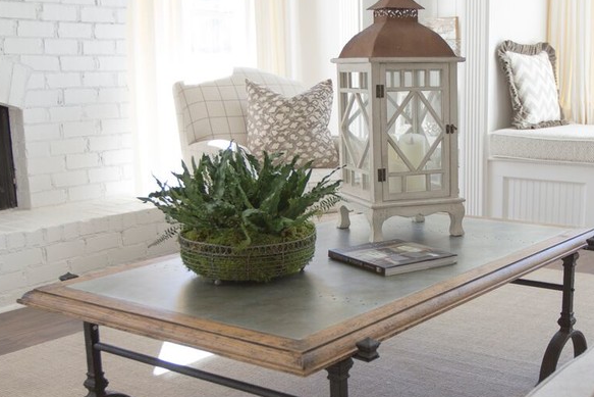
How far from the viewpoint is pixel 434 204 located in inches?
92.8

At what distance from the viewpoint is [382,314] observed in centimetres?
173

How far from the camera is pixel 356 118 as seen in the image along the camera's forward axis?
2.45m

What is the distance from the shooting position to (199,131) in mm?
4201

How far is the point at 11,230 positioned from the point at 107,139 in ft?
2.84

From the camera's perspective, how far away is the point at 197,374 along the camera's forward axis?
1.91 meters

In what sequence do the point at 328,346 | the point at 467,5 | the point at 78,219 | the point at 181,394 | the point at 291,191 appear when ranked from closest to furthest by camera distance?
the point at 328,346 → the point at 291,191 → the point at 181,394 → the point at 78,219 → the point at 467,5

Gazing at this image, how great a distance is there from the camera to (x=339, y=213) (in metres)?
2.58

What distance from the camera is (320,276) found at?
205cm

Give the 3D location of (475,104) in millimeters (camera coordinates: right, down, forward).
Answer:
(952, -502, 4597)

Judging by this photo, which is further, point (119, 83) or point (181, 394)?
point (119, 83)

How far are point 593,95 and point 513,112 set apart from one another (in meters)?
0.49

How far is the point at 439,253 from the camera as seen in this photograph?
214cm

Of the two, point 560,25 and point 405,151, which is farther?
point 560,25

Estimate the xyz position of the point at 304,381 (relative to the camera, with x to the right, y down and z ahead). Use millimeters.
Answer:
(21, 551, 2605)

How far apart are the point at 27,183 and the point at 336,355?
110 inches

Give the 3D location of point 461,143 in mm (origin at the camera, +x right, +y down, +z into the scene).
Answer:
(886, -298, 4643)

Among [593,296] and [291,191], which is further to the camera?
[593,296]

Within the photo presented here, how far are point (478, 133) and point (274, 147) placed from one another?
1212 millimetres

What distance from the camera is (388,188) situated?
232 cm

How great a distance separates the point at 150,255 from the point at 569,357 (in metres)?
2.12

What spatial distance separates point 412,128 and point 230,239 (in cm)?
67

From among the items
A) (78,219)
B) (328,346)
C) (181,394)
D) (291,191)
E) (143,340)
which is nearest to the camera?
(328,346)
